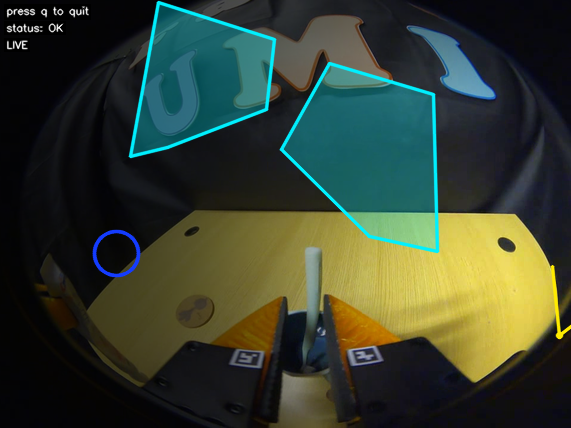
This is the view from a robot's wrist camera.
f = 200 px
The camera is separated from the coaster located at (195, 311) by 27 centimetres.
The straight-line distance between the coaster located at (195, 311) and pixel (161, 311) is 10 centimetres.
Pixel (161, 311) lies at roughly 28 centimetres from the camera.
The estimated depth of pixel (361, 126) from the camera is 34 centimetres.
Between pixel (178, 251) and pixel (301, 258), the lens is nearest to pixel (301, 258).
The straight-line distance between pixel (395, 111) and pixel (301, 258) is 40 centimetres.
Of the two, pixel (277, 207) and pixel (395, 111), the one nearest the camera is pixel (395, 111).
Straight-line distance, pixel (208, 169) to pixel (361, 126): 43 centimetres.
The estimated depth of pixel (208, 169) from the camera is 52 centimetres.
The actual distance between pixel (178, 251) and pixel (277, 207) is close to 33 centimetres.
